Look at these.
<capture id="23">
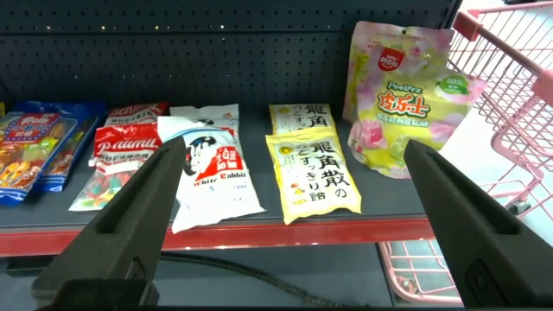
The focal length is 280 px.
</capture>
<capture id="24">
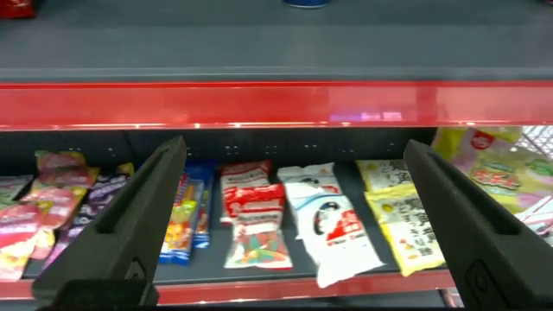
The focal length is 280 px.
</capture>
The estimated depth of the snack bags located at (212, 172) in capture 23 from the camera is 419 mm.
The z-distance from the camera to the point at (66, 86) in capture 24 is 227 mm.
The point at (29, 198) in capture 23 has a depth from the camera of 441 mm.
